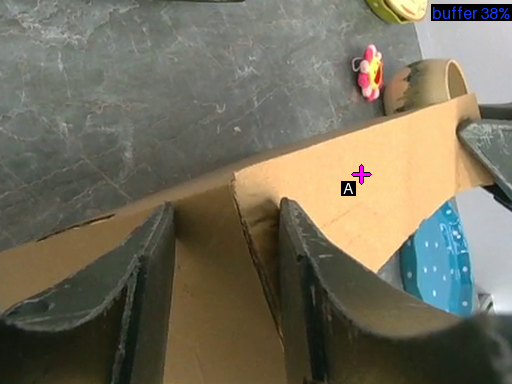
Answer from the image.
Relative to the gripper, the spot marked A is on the right.
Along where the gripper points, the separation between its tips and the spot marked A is 1.3in.
